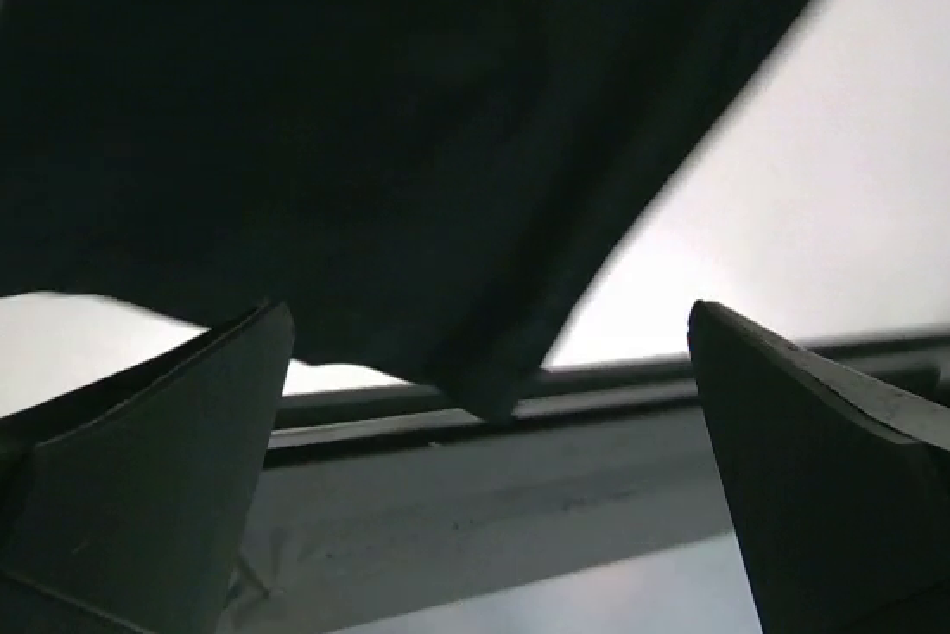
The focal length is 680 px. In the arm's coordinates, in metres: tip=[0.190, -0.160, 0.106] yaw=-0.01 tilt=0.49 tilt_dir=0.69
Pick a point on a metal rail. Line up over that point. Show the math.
Metal rail: pixel (629, 382)
Where the gripper would land: (383, 149)
Offset right in the image ≈ 0.114 m
Offset up in the image ≈ -0.150 m
Image right, in the arm's axes = (cos(yaw), sin(yaw)) = (cos(-0.01), sin(-0.01)) = (1.000, -0.010)
Image up, in the arm's axes = (-sin(yaw), cos(yaw)) = (0.010, 1.000)
Move = offset right × image right + offset up × image up = 0.114 × (1.000, -0.010) + (-0.150) × (0.010, 1.000) = (0.113, -0.151) m
New position = tip + move = (0.190, -0.160) + (0.113, -0.151) = (0.303, -0.311) m
Distance to move = √(0.113² + (-0.151)²) = 0.189 m
Lined up to begin with (within 0.02 m)? 0.189 ≥ 0.02, so no
